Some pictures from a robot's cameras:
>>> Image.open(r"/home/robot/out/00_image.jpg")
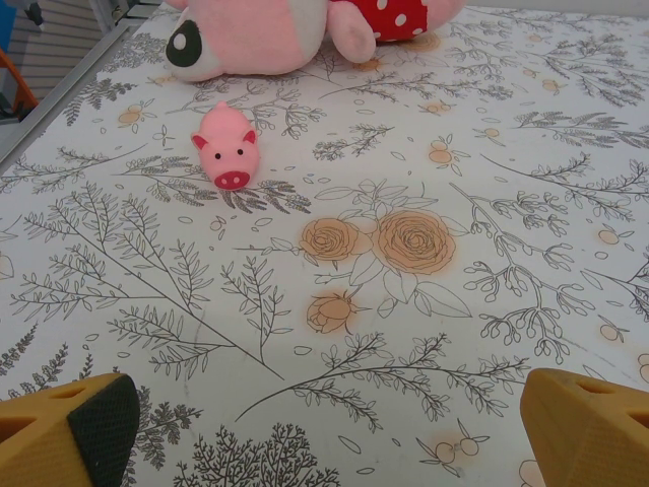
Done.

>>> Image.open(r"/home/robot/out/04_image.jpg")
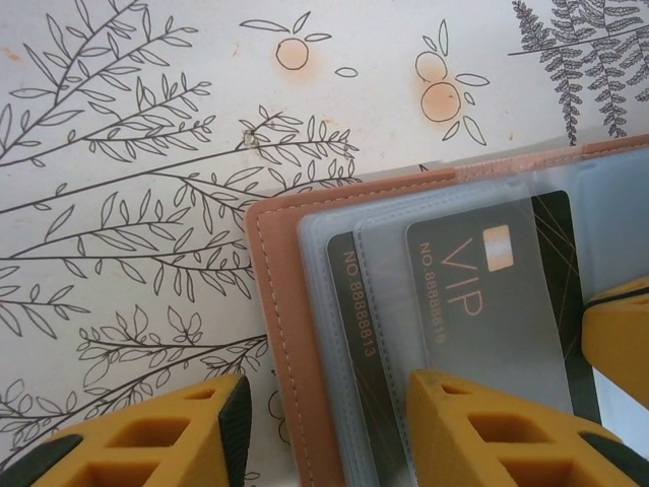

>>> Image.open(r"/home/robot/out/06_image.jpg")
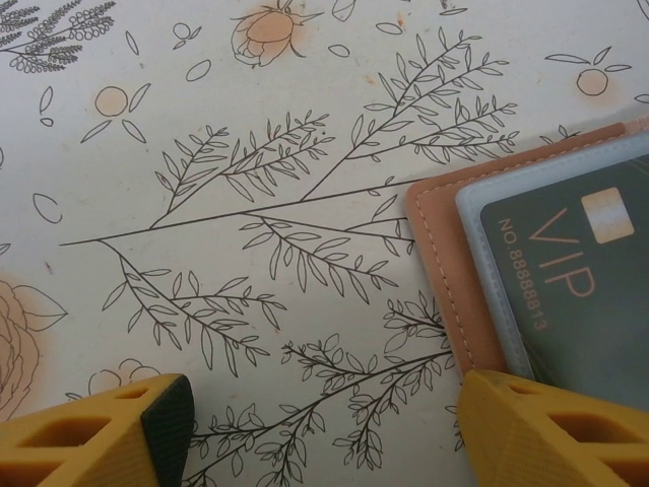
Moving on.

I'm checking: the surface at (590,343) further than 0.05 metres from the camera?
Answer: Yes.
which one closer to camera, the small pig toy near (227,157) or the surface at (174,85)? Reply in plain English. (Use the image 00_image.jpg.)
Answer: The small pig toy near (227,157) is in front.
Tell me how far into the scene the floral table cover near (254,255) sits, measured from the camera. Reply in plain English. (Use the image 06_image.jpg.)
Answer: Depth: 0.103 metres.
